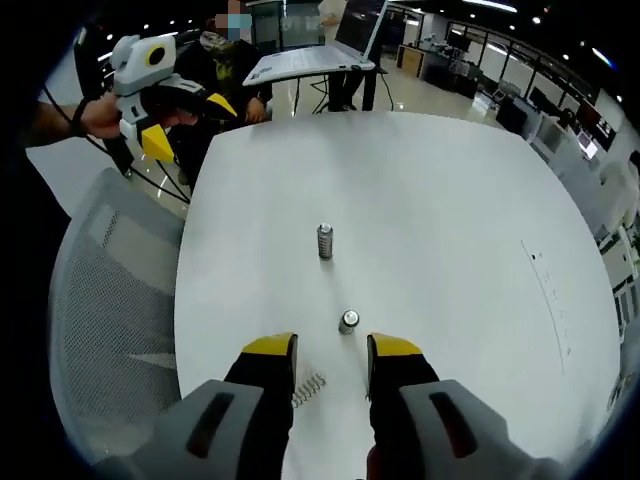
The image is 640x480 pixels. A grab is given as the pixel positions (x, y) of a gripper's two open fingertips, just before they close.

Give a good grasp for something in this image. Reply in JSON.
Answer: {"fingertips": [[308, 244], [342, 244]]}

